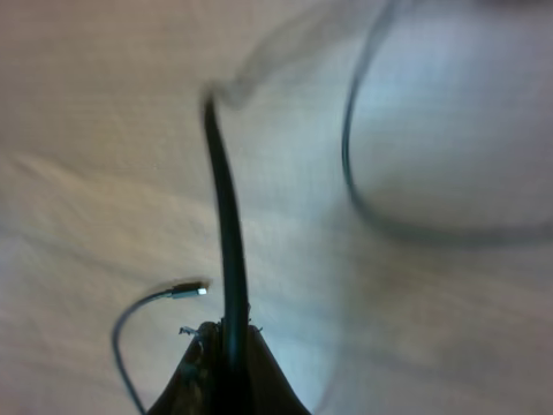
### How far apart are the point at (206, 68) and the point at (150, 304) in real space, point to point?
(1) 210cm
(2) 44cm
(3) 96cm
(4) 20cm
4

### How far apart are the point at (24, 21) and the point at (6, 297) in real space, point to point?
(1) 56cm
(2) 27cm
2

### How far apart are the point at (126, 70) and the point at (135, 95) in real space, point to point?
2cm

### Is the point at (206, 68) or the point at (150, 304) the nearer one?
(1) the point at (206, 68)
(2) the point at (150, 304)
1

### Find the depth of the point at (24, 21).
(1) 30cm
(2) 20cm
1

